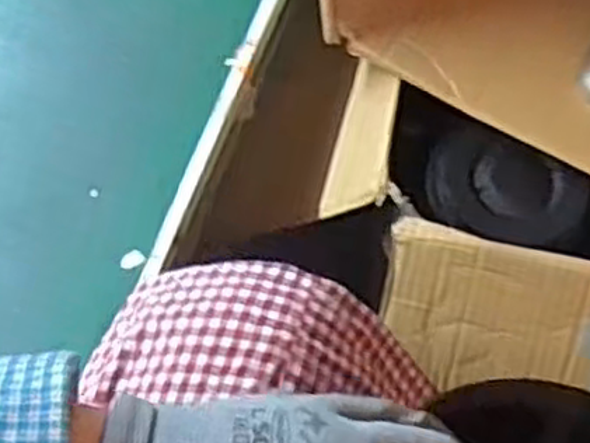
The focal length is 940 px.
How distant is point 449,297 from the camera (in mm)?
663

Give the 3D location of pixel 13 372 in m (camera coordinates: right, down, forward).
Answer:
(-0.095, 0.051, 0.317)

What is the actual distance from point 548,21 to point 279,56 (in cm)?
22.3

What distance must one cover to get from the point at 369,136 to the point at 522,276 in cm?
15.2

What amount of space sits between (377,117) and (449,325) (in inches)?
6.41

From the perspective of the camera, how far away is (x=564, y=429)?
0.496 meters

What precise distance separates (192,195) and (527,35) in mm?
291

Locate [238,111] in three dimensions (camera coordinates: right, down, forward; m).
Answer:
(-0.040, -0.079, 0.681)

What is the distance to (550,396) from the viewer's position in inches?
19.68

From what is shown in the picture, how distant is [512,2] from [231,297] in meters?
0.366

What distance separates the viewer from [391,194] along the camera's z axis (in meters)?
0.666

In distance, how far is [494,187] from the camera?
698 mm

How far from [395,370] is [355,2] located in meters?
0.277

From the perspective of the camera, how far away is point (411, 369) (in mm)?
577

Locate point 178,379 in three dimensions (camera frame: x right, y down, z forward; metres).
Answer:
(-0.061, 0.084, 0.495)

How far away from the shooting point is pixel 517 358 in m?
0.663

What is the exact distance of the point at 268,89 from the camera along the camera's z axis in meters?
0.807

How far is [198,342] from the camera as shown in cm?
50.6
